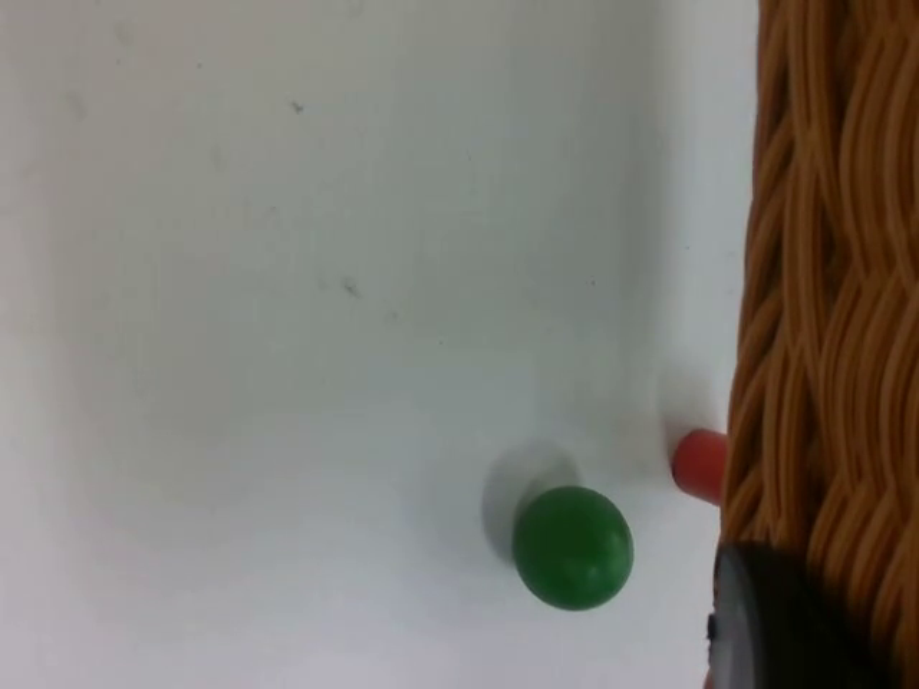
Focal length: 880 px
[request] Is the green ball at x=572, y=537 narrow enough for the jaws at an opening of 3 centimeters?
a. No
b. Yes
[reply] a
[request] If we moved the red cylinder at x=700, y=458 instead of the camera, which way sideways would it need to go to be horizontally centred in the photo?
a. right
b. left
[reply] b
